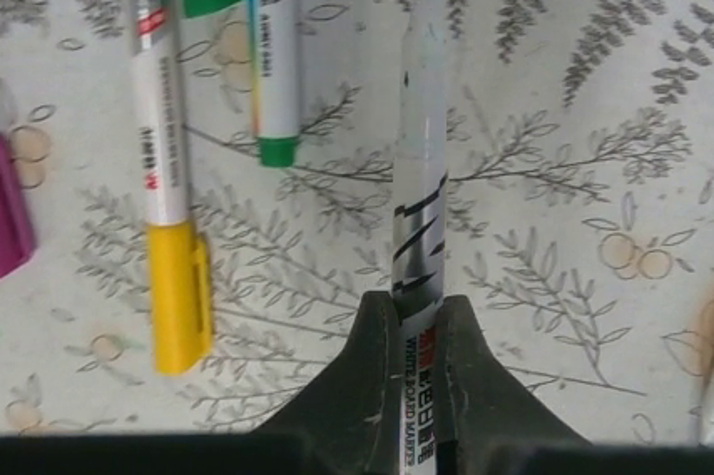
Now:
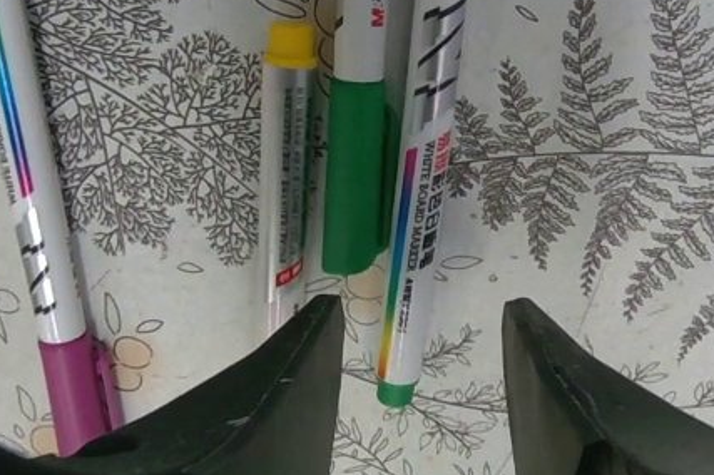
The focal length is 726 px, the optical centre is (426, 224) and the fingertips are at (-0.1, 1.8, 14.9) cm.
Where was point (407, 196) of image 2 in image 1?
out of view
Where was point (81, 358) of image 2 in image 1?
out of view
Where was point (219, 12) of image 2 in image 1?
out of view
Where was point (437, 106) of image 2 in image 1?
out of view
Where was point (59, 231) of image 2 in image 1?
out of view
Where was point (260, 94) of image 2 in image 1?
out of view
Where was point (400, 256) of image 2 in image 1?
out of view
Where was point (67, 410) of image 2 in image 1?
out of view
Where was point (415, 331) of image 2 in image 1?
[283, 79]
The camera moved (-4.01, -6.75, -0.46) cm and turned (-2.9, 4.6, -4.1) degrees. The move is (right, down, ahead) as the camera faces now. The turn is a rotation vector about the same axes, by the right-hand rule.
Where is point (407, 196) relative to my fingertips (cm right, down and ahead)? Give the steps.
In image 1: out of view, so can't triangulate
Estimated depth ~ 14.9 cm
Right of the camera = (x - centre x) * depth / focal length = (407 - 426) * 14.9 / 726 = -0.4 cm
Down from the camera = (y - centre y) * depth / focal length = (196 - 224) * 14.9 / 726 = -0.6 cm
From the fingertips = (right, down, depth) - fingertips = (-0.4, -0.6, 14.9) - (-0.1, 1.8, 14.9) = (-0.3, -2.4, 0.0) cm
Between the fingers? no
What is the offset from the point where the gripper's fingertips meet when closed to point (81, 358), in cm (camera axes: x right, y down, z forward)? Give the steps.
In image 1: out of view, so can't triangulate
Estimated depth ~ 16.6 cm
Right of the camera = (x - centre x) * depth / focal length = (81 - 426) * 16.6 / 726 = -7.9 cm
Down from the camera = (y - centre y) * depth / focal length = (358 - 224) * 16.6 / 726 = 3.1 cm
From the fingertips = (right, down, depth) - fingertips = (-7.9, 3.1, 16.6) - (-0.1, 1.8, 14.9) = (-7.8, 1.3, 1.7) cm
Between the fingers? no
